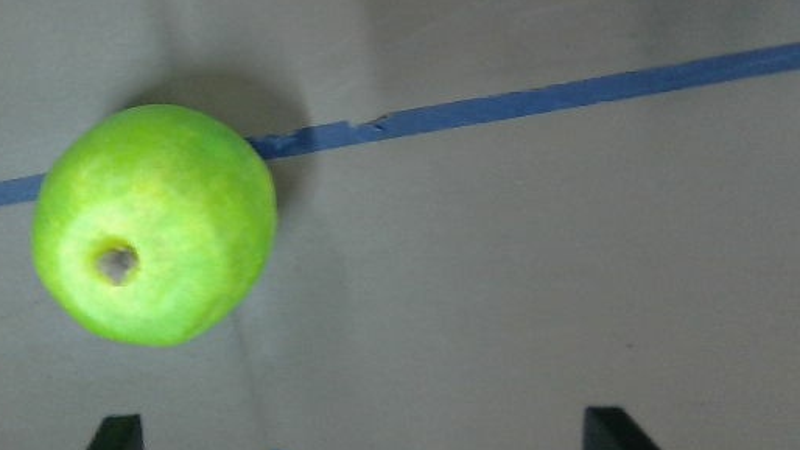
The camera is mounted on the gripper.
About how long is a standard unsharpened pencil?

About 19 centimetres

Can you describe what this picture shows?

A round green fruit sits on a plain grey surface across a strip of blue tape, with two dark gripper tips at the bottom edge.

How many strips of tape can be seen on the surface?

One strip

To get the apple seen at (154,225) straight ahead of the gripper, up or down in its camera view?

up

Tell me the sideways distance I'd have to cover to line up with the apple seen at (154,225). Measure in inches.

2 in left

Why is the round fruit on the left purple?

The round fruit on the left is actually green, not purple.

